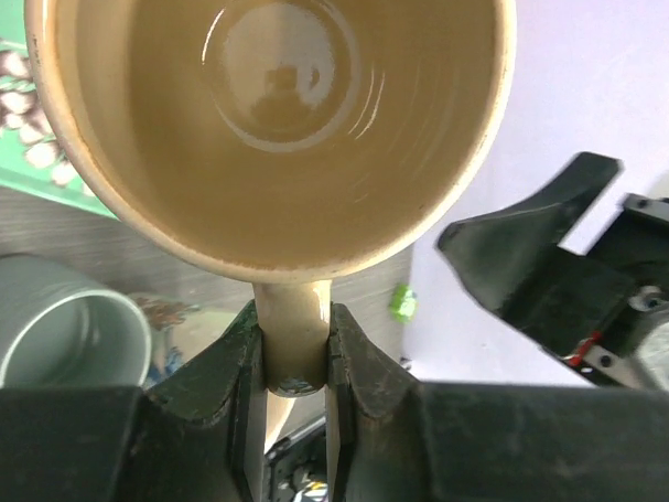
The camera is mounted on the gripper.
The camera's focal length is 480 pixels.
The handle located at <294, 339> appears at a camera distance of 4.6 inches.
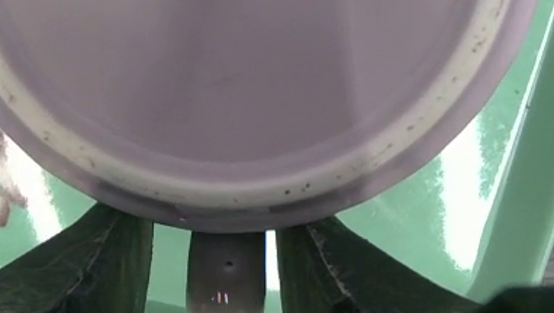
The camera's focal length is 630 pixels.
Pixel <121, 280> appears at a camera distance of 4.1 inches.
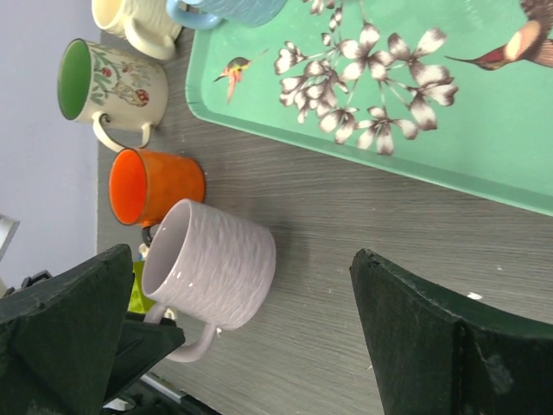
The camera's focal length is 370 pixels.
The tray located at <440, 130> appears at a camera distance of 11.2 inches.
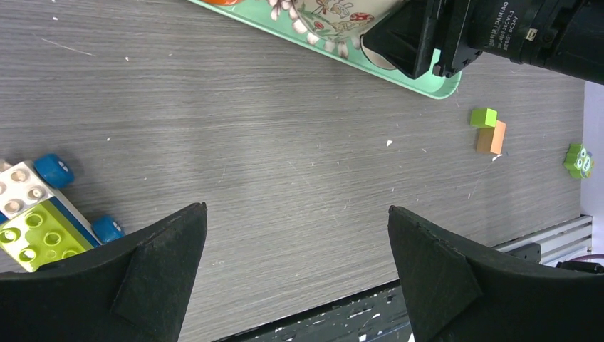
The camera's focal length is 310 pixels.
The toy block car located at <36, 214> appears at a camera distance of 7.7 inches.
